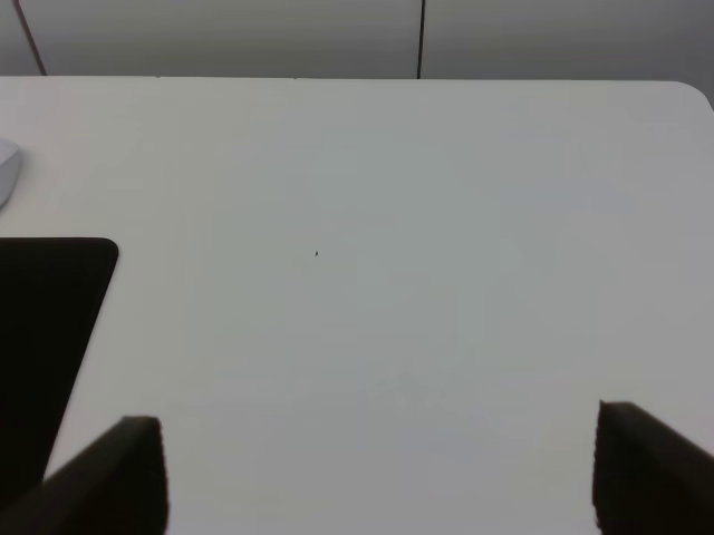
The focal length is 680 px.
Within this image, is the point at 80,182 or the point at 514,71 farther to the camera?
the point at 514,71

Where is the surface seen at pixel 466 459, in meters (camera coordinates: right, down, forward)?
(0.063, 0.112, 0.400)

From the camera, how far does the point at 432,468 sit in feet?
1.299

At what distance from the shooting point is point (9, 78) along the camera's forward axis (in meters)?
0.661

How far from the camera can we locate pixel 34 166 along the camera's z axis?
578 mm

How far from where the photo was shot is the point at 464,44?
2.456 ft

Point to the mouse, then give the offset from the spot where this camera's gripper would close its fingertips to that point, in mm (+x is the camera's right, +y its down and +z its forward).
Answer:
[6, 169], offset (-296, -112, 451)

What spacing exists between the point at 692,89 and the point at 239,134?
0.440 metres

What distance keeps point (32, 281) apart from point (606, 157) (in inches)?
18.78

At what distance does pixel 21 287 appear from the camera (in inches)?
19.36

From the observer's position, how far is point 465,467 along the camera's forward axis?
39.6 centimetres

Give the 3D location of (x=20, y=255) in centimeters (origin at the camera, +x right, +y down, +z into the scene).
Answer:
(-25.2, -0.9, 51.0)

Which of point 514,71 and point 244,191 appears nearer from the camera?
point 244,191

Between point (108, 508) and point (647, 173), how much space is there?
0.578 meters

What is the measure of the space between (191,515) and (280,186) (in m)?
0.279

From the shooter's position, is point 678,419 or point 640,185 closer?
point 678,419

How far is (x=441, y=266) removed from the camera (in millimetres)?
508

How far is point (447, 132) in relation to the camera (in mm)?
622
